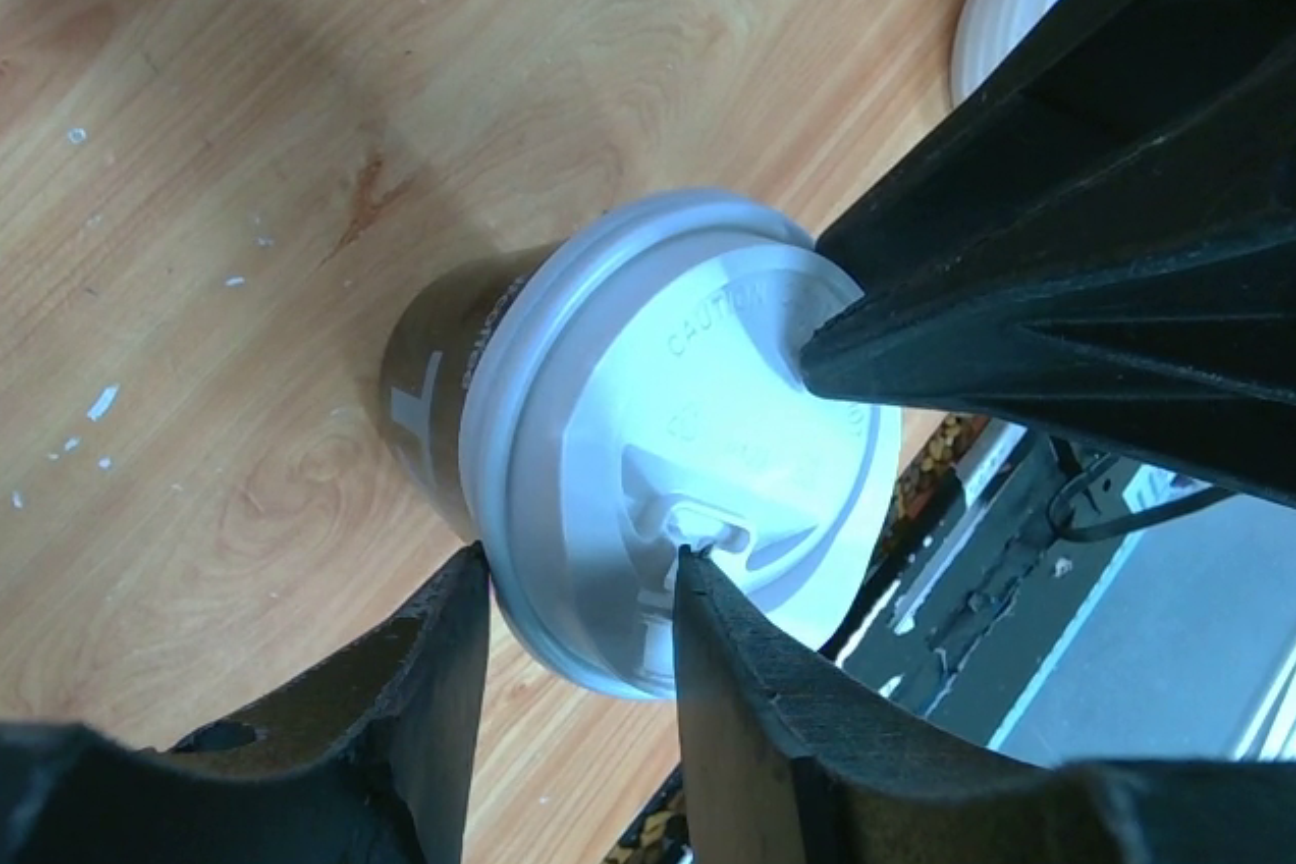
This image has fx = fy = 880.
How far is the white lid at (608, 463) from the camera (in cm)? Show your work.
Physical size ≈ 6.1 cm
Edge pixels: (471, 509), (811, 396)
Size in the image = √((811 - 471)² + (509 - 396)²) = 358 px
Depth = focal length × physical size / size in the image = 880 × 6.1 / 358 = 15.0 cm
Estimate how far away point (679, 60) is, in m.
0.241
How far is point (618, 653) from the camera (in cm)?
14.0
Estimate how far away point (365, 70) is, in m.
0.200
